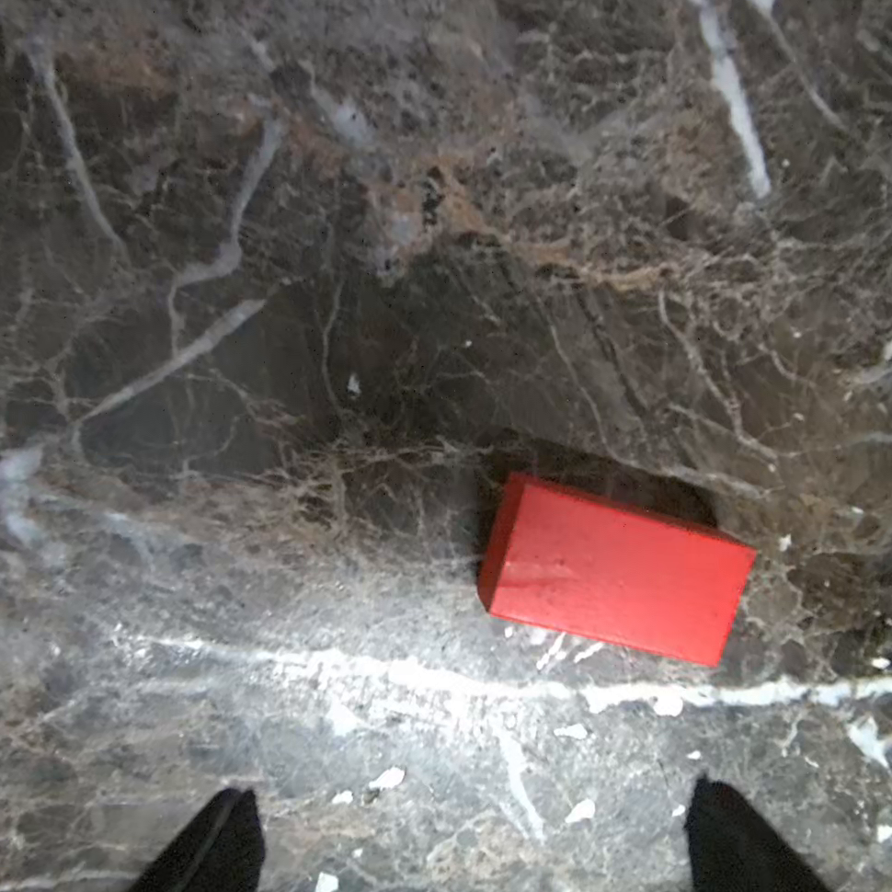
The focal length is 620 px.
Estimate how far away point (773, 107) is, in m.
0.15
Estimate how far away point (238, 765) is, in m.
0.15
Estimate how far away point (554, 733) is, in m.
0.16
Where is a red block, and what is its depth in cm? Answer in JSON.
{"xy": [614, 567], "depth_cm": 14.0}
